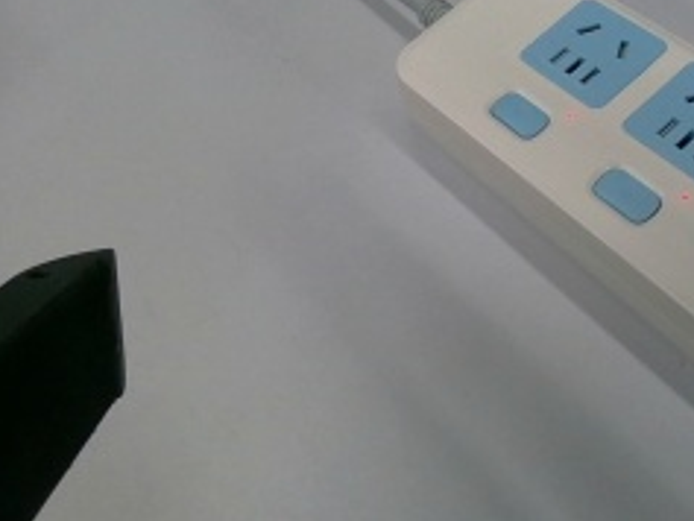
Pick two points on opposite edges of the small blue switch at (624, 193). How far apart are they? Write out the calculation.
Actual size ≈ 1.7 cm
Opposite edges: (604, 177), (652, 214)
Size in pixels = √((652 − 604)² + (214 − 177)²) = 61 px
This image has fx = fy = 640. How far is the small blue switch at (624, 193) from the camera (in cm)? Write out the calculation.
Depth = focal length × actual size ÷ size in pixels = 640 × 1.7 ÷ 61 = 17.8 cm
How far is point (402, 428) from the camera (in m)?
0.19
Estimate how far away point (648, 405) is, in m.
0.18
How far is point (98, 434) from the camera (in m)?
0.22
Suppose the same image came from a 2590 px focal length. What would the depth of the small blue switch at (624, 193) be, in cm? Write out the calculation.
Depth = focal length × actual size ÷ size in pixels = 2590 × 1.7 ÷ 61 = 72.2 cm
